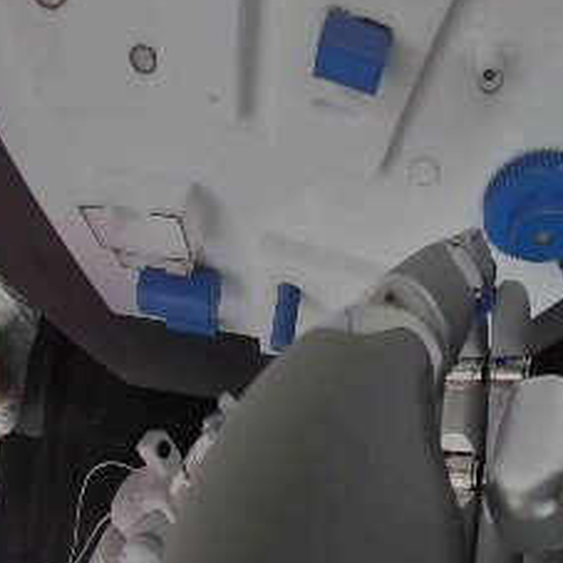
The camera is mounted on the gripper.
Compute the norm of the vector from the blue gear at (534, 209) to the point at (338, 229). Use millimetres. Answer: I get 108 mm.
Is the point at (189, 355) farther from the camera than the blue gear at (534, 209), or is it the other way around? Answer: The point at (189, 355), by depth.
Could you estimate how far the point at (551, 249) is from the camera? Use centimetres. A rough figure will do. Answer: Roughly 13 cm from the viewpoint.
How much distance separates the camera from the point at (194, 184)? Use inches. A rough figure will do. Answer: It's roughly 8 in from the lens.
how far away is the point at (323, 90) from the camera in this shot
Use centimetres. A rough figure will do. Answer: Depth: 13 cm.
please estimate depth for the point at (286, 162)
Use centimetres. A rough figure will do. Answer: It's about 17 cm away.
